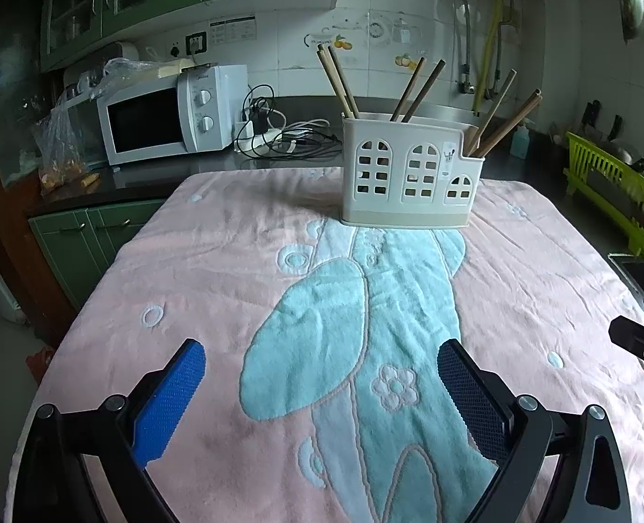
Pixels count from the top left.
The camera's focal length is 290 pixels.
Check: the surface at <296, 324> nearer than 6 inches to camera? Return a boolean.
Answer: False
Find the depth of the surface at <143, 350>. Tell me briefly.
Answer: 8.6 inches, roughly.
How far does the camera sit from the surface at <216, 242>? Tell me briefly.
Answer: I'd estimate 13.9 inches.
